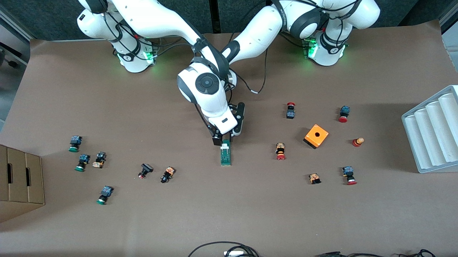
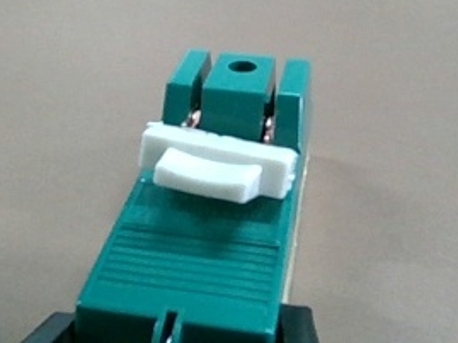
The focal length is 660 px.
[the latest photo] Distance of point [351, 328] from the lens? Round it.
18 centimetres
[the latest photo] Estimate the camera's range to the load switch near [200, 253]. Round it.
15 centimetres
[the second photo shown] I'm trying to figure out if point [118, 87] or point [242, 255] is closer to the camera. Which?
point [242, 255]
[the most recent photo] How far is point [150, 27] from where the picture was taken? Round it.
36 centimetres
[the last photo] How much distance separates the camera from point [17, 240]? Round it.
20 centimetres
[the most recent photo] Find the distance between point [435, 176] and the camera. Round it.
24 centimetres
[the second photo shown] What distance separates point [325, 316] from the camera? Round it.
18 centimetres
